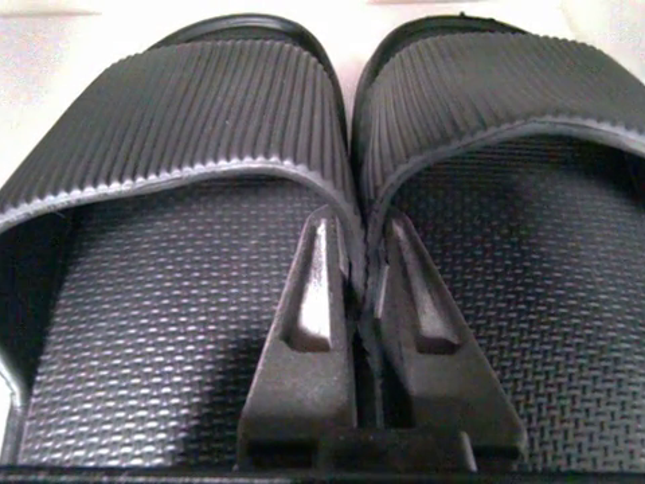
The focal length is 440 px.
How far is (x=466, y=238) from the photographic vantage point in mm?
134

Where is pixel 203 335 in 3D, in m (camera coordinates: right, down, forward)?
(-0.034, 0.026, 0.124)

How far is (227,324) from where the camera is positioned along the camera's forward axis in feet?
0.410

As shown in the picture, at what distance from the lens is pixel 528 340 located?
11.8cm

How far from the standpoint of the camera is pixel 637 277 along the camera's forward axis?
0.410ft

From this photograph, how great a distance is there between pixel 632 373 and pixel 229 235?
0.119 meters

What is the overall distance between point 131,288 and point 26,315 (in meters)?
0.028

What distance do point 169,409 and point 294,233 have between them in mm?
60

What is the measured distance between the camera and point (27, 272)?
0.121 metres

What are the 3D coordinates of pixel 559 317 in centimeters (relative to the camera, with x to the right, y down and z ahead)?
(6.5, 2.1, 12.0)

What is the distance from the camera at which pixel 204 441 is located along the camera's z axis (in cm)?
11.1

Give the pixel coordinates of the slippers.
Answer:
(207, 175)

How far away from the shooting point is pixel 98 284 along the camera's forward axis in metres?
0.133

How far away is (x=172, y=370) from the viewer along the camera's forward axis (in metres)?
0.121
